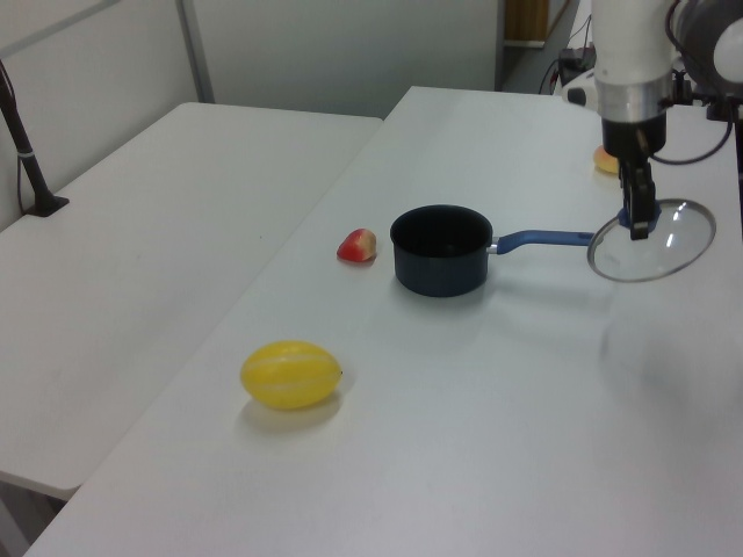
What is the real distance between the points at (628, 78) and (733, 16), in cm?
13.9
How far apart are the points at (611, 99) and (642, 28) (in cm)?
9.0
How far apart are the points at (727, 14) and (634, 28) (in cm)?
10.4
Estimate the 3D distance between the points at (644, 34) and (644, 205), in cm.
21.2
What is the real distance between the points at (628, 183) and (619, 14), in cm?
22.6
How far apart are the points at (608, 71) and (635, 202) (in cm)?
16.6
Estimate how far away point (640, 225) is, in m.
0.93
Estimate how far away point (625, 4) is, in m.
0.76
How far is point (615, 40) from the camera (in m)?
0.78
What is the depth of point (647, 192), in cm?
86.4
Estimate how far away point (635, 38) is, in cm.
77.4
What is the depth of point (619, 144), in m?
0.87
